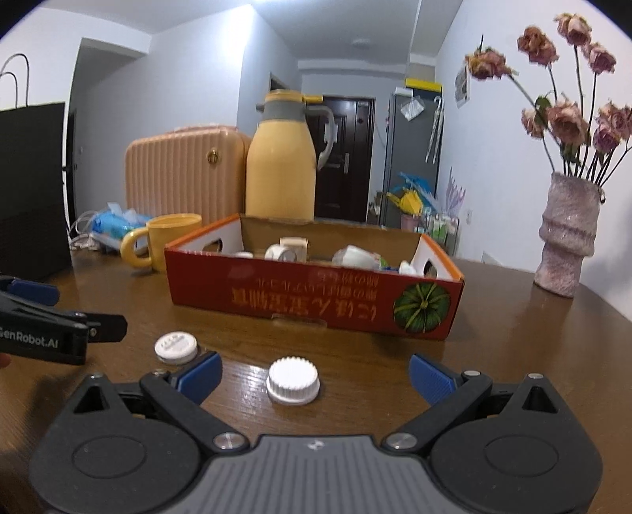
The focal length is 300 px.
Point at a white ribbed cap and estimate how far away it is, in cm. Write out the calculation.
Position in the image: (292, 382)
Endpoints: (266, 381), (319, 381)
Size in the image = 319 − 266 = 53 px
Real size ≈ 3.9 cm
Distance = focal length × real size ÷ size in the image = 300 × 3.9 ÷ 53 = 22.1 cm
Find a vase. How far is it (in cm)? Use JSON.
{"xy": [563, 216], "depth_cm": 40.1}
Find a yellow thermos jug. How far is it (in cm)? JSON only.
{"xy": [281, 167], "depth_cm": 50.0}
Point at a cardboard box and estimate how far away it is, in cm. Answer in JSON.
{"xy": [382, 302], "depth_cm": 28.3}
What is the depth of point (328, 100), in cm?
405.7
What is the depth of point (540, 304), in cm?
39.7
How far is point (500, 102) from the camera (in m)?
1.098
